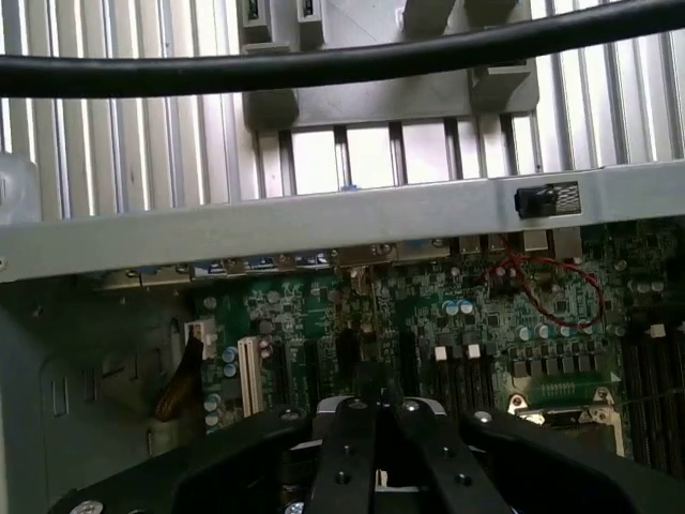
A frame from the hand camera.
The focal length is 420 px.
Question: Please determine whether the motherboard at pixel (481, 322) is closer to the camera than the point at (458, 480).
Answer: nope

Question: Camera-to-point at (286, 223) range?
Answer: 12.4 centimetres

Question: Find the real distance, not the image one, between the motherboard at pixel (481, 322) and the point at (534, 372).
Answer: 4.6 centimetres

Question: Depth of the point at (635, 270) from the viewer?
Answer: 27.5 centimetres

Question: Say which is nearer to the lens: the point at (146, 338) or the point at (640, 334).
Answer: the point at (146, 338)

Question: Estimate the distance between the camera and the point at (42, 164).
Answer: 29.4 centimetres

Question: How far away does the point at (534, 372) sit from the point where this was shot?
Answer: 27.0 centimetres

